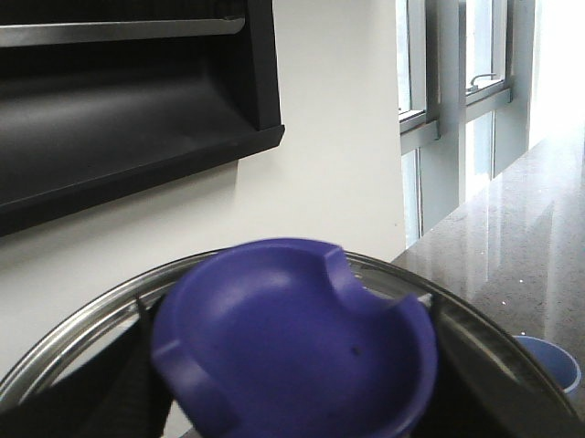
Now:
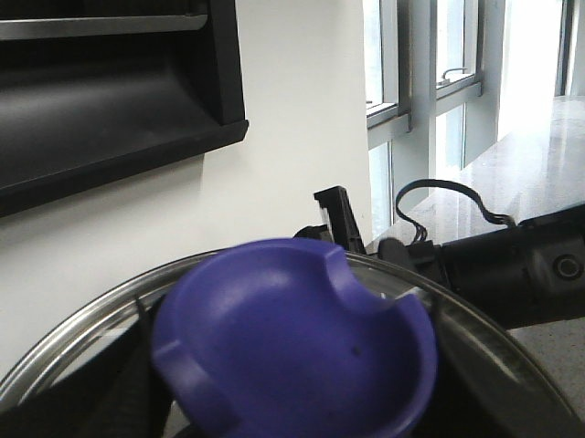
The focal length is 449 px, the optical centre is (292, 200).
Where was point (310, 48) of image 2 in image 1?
[344, 53]
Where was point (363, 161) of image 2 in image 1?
[396, 167]
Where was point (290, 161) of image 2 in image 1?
[323, 168]
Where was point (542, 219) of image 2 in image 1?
moved
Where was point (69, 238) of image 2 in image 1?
[105, 246]
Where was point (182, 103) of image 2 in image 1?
[218, 108]
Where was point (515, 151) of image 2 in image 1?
[551, 157]
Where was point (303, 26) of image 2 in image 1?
[338, 30]
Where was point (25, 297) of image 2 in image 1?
[62, 306]
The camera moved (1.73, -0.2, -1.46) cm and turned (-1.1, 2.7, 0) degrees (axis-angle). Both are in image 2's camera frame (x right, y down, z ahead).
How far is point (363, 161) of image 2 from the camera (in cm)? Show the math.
Same point in image 1: (396, 167)
Lens distortion: small
With the camera's turn undone = (396, 167) rotated by (1.1, -2.7, 0) degrees = (374, 159)
Shift in x = 374 - 363 = 11 px
Pixels from centre = 374 - 292 = 82 px
Depth = (focal length * move right - pixels from centre * move ahead) / shift = (449 * 1.73 - 82 * (-1.46)) / 11 = (776.77 - (-119.72)) / 11 = 896.49 / 11 = 81.5 cm
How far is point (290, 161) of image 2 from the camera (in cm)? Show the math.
Same point in image 1: (323, 168)
Lens distortion: small
With the camera's turn undone = (323, 168) rotated by (1.1, -2.7, 0) degrees = (302, 159)
Shift in x = 302 - 290 = 12 px
Pixels from centre = 302 - 292 = 10 px
Depth = (focal length * move right - pixels from centre * move ahead) / shift = (449 * 1.73 - 10 * (-1.46)) / 12 = (776.77 - (-14.6)) / 12 = 791.37 / 12 = 65.9 cm
